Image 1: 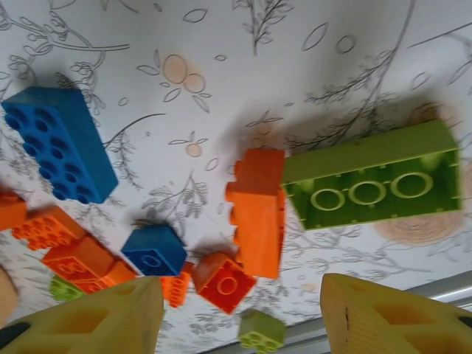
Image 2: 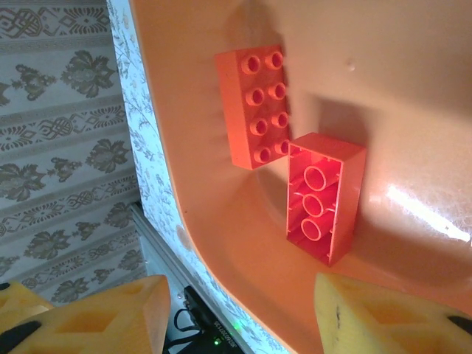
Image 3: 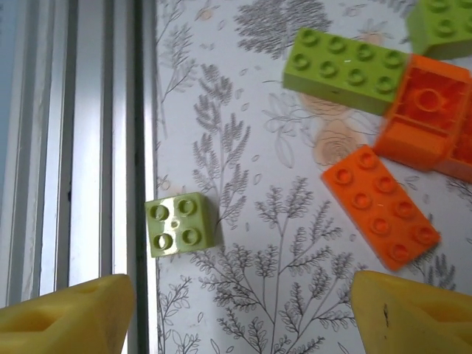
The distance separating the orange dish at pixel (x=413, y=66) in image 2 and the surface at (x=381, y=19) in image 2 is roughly 2 cm.
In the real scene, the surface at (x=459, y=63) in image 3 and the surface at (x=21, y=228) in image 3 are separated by 30 cm, point to point.
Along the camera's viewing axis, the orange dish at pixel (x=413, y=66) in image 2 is 11 cm out.
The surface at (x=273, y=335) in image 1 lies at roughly 25 cm from the camera.
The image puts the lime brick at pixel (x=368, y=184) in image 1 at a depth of 12 cm.
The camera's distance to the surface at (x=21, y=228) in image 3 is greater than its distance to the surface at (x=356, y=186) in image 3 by 3 cm.
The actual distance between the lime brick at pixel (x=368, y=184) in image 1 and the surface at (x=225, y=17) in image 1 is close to 9 cm.
